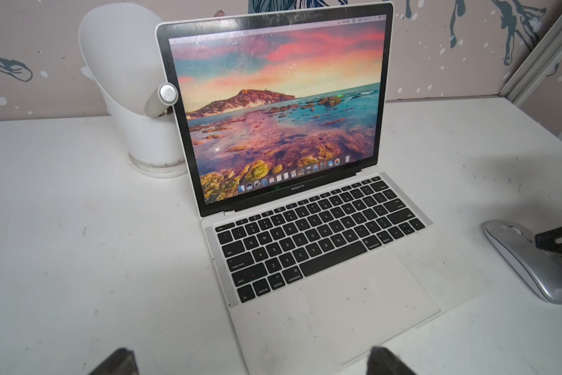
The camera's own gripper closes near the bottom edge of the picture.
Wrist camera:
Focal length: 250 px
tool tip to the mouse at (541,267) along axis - 19.3 cm
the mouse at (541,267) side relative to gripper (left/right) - right
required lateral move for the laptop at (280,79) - right
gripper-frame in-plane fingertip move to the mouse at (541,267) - 36.8 cm right, 10.8 cm down
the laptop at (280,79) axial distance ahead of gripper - 26.9 cm
